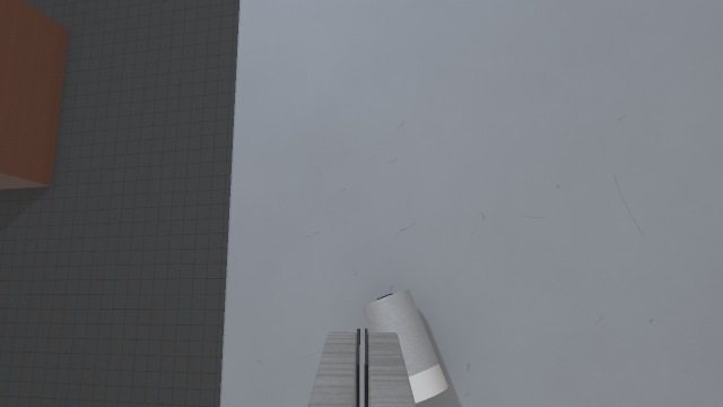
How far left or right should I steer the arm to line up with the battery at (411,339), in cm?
2.3 right

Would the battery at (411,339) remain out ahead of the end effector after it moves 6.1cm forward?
Yes.

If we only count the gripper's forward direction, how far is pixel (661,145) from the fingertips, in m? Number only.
0.150

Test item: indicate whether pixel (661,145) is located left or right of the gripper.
right

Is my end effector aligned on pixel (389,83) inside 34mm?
No.

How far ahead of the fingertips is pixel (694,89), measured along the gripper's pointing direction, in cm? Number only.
15.8

